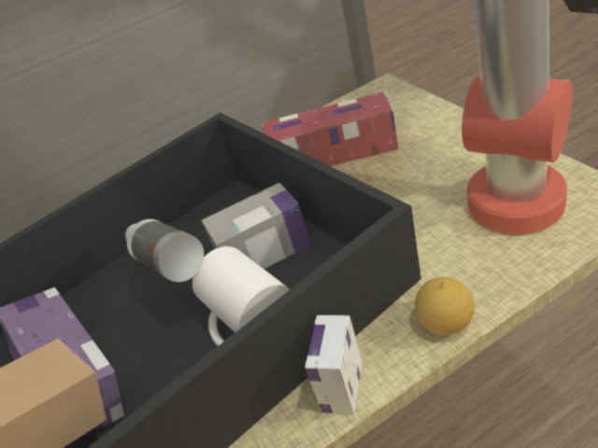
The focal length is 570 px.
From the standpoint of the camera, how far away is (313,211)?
81.4 centimetres

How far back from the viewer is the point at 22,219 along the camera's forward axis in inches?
41.39

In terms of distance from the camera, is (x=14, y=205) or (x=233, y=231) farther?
(x=14, y=205)

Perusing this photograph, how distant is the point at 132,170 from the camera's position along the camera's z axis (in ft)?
2.742

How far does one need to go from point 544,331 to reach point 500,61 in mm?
1092

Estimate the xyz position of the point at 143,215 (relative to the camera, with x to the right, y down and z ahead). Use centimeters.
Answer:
(-23.8, -1.4, 87.8)

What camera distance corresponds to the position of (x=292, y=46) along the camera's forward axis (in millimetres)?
1160

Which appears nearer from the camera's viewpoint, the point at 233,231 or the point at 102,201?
the point at 233,231

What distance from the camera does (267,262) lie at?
78.3 centimetres

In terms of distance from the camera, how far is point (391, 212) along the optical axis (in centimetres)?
63.5

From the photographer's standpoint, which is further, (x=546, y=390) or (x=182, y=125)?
(x=546, y=390)

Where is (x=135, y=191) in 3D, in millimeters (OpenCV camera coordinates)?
(-242, -48, 854)

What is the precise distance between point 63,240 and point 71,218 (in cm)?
3.4

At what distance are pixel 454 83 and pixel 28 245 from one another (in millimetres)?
2123

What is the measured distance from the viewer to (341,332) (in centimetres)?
57.3

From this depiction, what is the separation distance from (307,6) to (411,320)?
0.724m

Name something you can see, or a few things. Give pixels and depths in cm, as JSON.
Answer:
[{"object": "box", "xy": [339, 130], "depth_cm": 89.4}, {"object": "mug", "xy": [234, 288], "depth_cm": 64.0}, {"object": "bottle", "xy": [165, 249], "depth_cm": 65.1}]

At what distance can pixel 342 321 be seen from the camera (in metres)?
0.584
